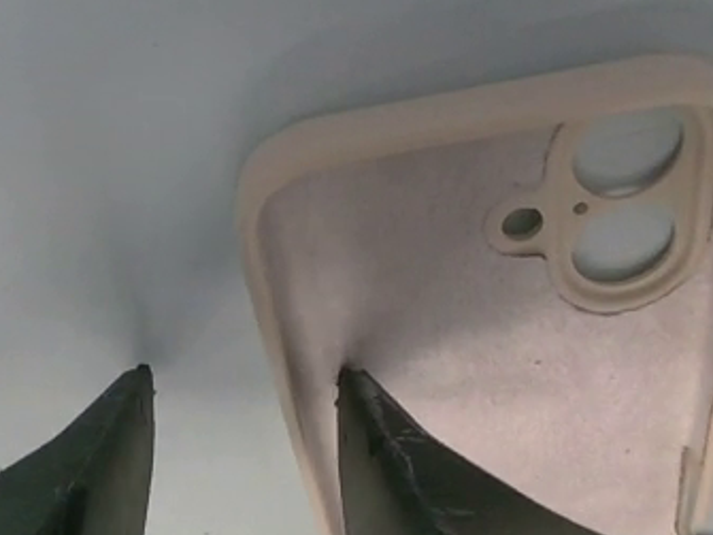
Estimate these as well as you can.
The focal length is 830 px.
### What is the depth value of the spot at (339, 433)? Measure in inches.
I'd say 5.5 in.

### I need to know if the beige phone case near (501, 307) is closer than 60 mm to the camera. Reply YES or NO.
NO.

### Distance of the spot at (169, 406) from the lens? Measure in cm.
The spot at (169, 406) sits about 15.4 cm away.

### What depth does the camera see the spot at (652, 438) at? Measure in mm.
165 mm, roughly.

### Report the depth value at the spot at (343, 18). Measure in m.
Around 0.113 m.

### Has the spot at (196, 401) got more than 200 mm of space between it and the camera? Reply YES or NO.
NO.

